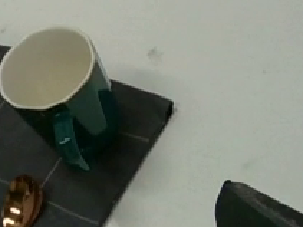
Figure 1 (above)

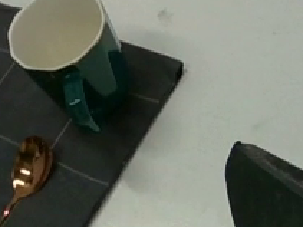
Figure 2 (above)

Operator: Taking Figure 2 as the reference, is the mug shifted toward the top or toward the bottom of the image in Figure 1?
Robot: Toward the bottom.
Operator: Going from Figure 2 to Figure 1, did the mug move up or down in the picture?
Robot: Down.
